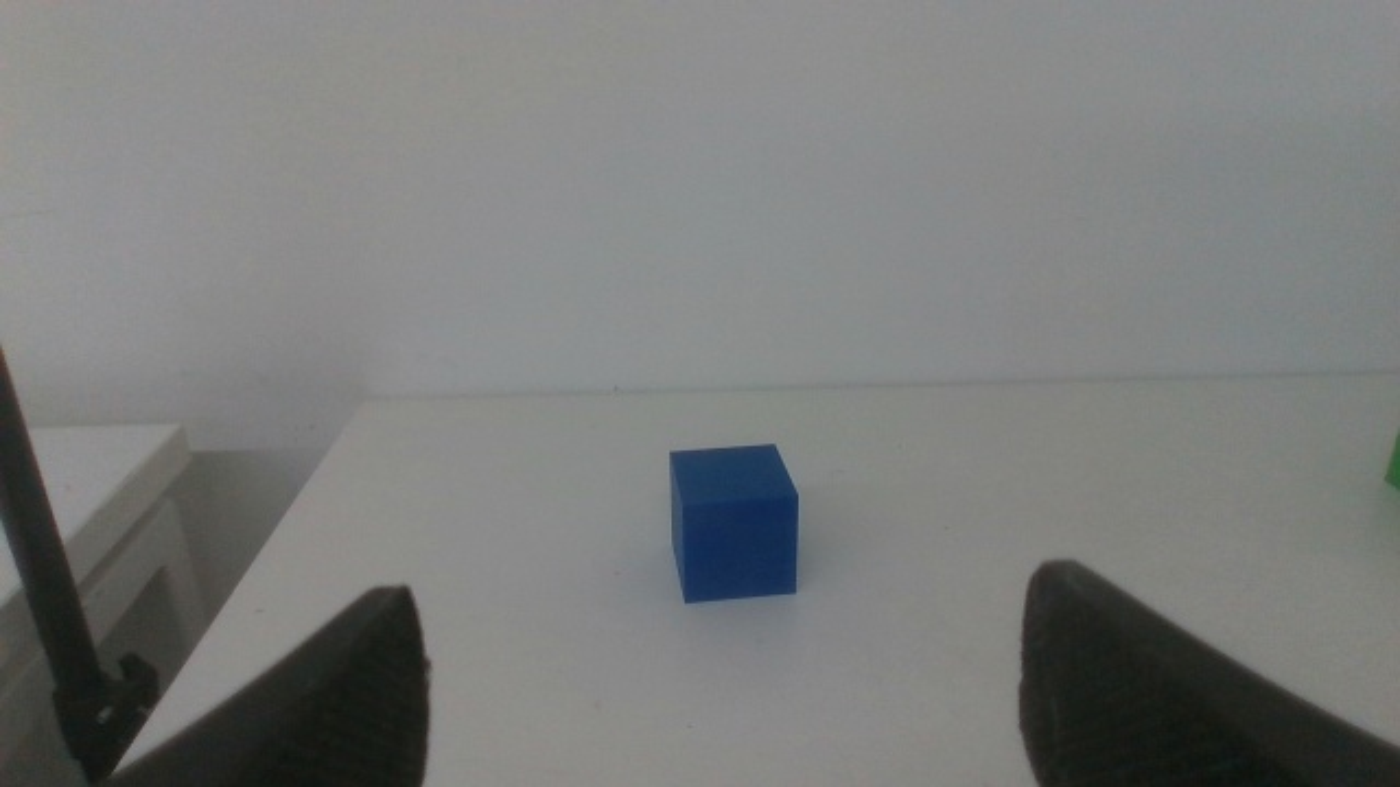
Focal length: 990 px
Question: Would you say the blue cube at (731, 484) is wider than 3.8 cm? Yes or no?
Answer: Yes.

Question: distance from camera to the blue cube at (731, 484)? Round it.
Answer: Approximately 45 cm.

